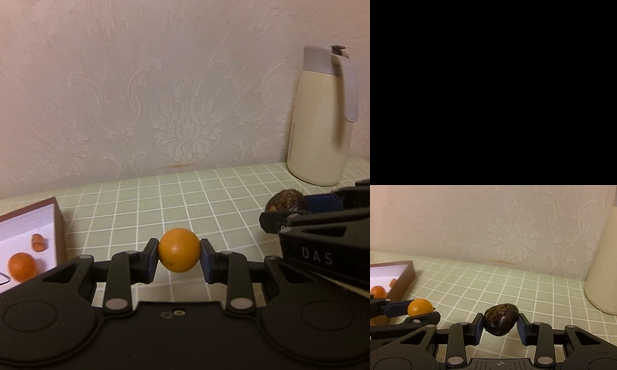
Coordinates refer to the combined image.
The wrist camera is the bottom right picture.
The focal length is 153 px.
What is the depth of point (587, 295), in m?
0.310
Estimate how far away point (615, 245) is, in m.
0.214
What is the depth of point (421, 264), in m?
0.428
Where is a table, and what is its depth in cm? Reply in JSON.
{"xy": [541, 293], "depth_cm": 32.8}
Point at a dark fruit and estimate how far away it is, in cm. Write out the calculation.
Position in the image: (500, 319)
Opposite edges: (501, 303), (501, 336)
Apparent size = 336 - 303 = 33 px
Physical size ≈ 2.9 cm
Depth = focal length · physical size / apparent size = 153 · 2.9 / 33 = 13.4 cm
